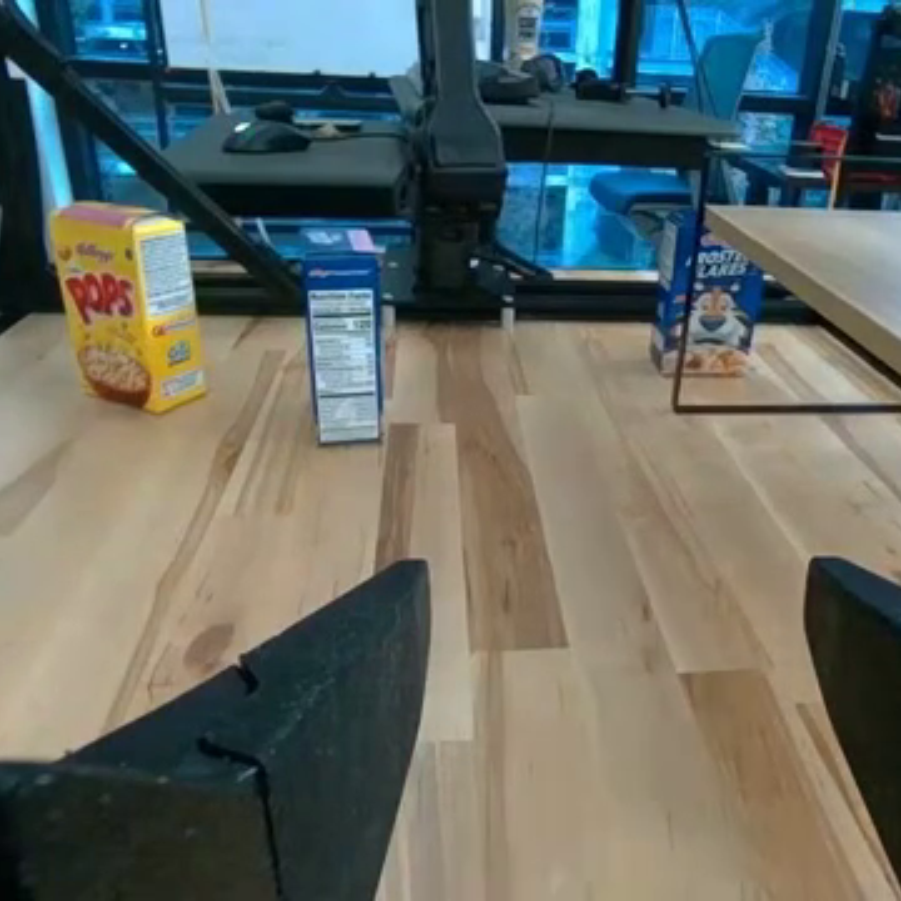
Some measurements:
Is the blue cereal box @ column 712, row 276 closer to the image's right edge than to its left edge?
yes
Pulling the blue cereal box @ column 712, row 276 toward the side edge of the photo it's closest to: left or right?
right
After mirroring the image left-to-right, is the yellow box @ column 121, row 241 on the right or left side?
right
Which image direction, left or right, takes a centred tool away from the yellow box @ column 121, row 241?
right
